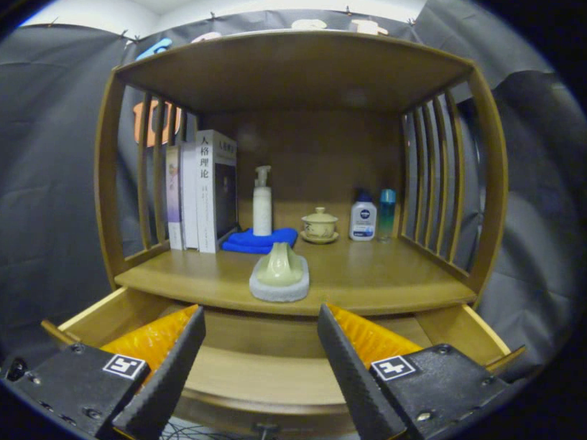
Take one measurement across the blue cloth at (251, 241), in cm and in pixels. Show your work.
Real span ≈ 13.9 cm
Opposite edges: (225, 241), (294, 241)
Apparent span = 294 - 225 = 69 px
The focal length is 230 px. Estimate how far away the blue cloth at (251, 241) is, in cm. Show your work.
Distance from the camera = focal length · real span / apparent span = 230 · 13.9 / 69 = 46.3 cm
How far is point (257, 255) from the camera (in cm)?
41.1
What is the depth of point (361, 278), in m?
0.29
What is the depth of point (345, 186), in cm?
51.9
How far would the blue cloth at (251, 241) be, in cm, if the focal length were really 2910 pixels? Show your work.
Distance from the camera = focal length · real span / apparent span = 2910 · 13.9 / 69 = 586.2 cm
